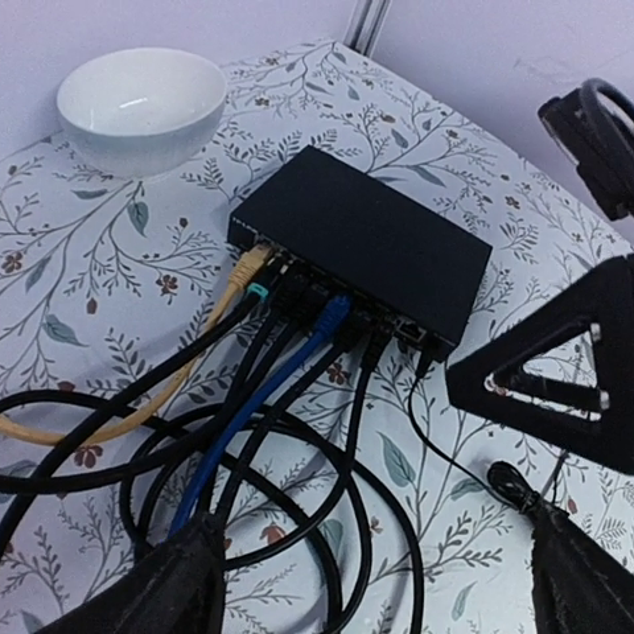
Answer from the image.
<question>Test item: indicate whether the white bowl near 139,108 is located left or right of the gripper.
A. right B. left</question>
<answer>B</answer>
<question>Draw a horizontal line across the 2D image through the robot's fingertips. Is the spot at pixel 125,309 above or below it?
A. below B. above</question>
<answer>B</answer>
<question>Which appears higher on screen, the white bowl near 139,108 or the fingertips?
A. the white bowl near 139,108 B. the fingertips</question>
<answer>A</answer>
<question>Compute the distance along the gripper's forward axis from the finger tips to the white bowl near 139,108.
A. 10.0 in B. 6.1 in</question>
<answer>A</answer>
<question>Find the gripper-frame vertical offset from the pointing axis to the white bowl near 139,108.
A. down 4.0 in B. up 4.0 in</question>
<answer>B</answer>
